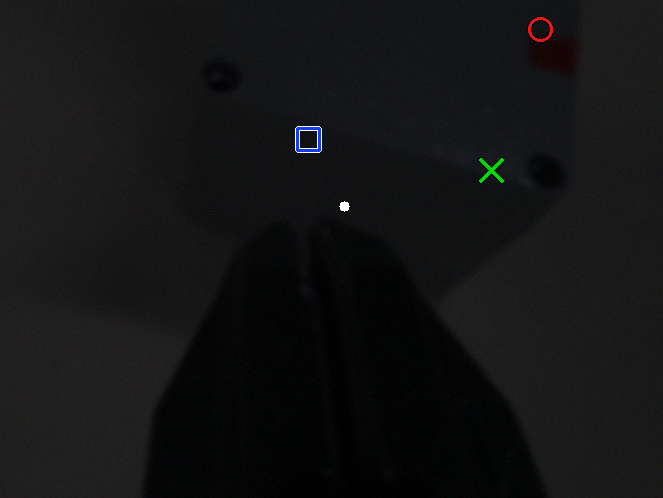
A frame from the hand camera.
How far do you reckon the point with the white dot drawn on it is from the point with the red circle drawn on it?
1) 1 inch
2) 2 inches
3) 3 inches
2)
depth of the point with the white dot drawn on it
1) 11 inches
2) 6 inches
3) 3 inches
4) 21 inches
2)
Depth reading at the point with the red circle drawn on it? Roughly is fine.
6 inches.
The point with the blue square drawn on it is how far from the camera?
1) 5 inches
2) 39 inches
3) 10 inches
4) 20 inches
1)
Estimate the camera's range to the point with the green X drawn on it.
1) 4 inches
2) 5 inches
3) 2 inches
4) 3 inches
2)
